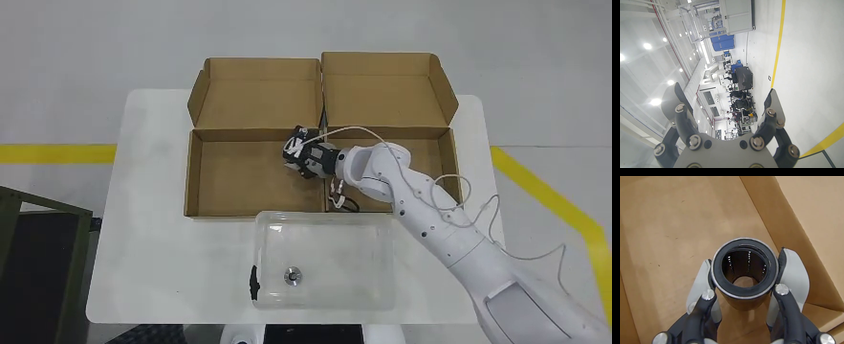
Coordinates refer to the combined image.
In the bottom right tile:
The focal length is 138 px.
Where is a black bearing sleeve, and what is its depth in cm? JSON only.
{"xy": [746, 293], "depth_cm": 9.8}
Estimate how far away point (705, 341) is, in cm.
6.3
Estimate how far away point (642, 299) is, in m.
0.166
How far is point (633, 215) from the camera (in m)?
0.189
